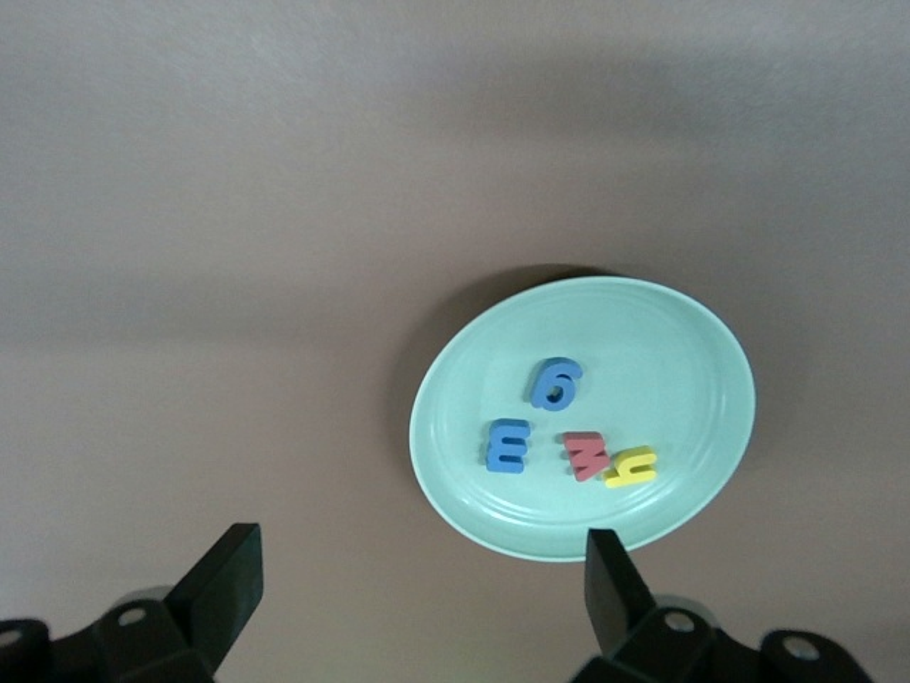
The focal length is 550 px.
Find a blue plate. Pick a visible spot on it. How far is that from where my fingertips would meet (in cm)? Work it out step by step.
Where the fingertips would meet: at (424, 556), depth ≈ 16.4 cm
Blue plate: at (664, 384), depth ≈ 33.3 cm
Forward = object depth - fingertip depth = 33.3 - 16.4 = 16.9 cm
Right of the fingertips ≈ 13.4 cm
Down from the fingertips ≈ -4.0 cm
Distance = sqrt(forward^2 + right^2 + down^2) = sqrt(16.9^2 + 13.4^2 + (-4.0)^2) = 21.9 cm
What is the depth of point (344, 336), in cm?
31.7
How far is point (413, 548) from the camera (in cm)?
39.5
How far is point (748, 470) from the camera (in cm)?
37.1
